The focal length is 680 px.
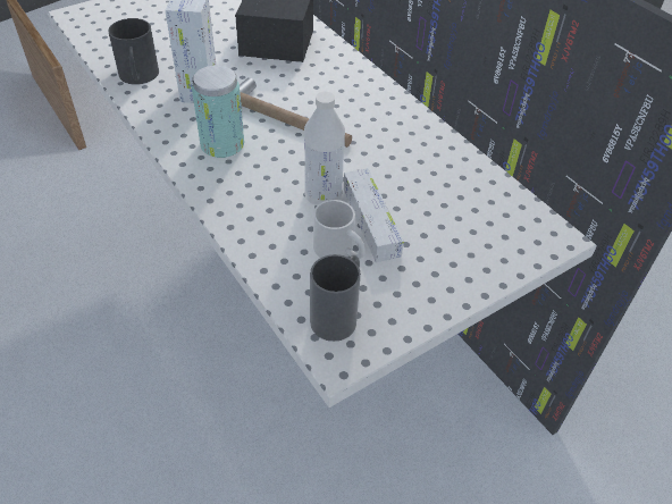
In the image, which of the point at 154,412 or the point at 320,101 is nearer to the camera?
the point at 320,101

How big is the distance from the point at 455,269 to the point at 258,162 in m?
0.420

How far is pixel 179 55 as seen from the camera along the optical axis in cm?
129.6

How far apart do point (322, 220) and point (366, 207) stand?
0.078 meters

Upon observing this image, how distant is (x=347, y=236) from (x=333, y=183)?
0.124 meters

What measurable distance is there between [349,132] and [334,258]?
43.8 centimetres

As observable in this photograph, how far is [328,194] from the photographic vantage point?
1.170 meters

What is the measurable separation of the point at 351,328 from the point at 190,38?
0.650 m

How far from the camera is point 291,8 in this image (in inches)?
56.91

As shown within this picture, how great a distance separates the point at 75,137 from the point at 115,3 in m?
1.061

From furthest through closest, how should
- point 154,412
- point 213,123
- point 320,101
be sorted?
point 154,412
point 213,123
point 320,101

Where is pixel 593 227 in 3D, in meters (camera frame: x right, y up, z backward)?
(0.537, 0.051, -1.438)

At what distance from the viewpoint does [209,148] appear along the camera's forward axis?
4.095 feet

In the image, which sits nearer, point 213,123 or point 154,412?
point 213,123

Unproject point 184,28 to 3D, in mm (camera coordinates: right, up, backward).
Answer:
(-281, 413, -1254)

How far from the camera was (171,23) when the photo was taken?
4.090ft

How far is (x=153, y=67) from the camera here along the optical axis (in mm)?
1415

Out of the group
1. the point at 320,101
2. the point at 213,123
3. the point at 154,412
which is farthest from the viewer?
the point at 154,412

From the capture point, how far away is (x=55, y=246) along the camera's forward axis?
2.292m

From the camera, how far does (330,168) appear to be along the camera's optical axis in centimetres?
112.6

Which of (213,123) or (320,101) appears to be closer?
(320,101)

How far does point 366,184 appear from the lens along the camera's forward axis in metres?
1.173

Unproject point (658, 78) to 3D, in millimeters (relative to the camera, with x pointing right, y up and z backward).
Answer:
(548, 294, -1166)
